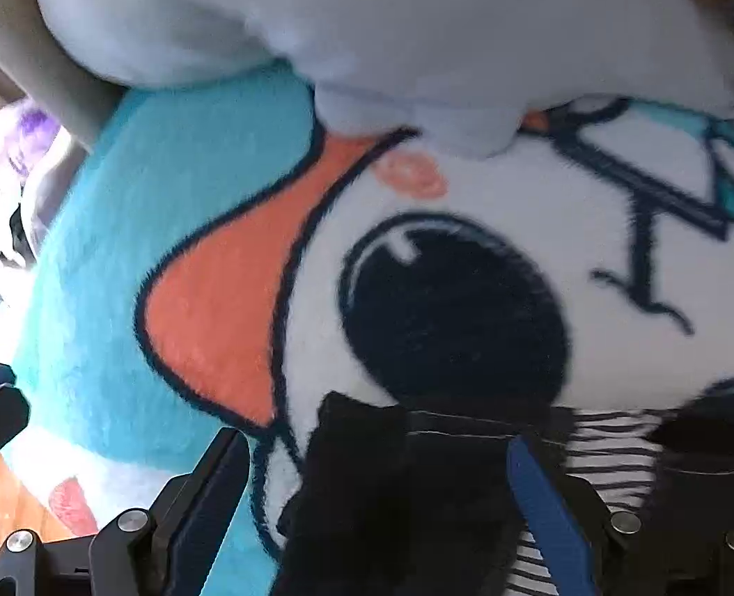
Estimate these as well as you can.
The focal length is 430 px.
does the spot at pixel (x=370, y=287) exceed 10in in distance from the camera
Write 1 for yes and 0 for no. 0
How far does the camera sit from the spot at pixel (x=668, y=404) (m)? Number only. 0.146
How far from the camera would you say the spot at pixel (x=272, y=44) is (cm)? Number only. 18.2
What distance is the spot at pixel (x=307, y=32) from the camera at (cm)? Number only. 15.5
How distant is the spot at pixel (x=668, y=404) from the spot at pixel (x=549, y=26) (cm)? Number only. 16.3
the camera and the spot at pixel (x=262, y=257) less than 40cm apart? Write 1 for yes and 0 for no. 1
